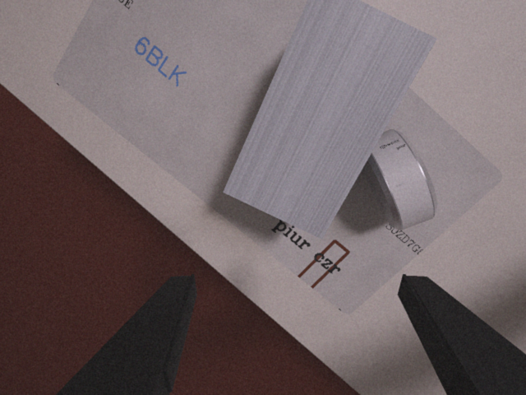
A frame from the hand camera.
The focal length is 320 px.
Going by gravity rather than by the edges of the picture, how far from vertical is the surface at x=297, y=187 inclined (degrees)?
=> 90
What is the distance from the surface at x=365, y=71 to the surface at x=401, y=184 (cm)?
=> 9.1
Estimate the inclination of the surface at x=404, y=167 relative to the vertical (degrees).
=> 64
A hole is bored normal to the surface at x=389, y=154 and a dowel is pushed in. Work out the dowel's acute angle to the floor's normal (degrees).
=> 47
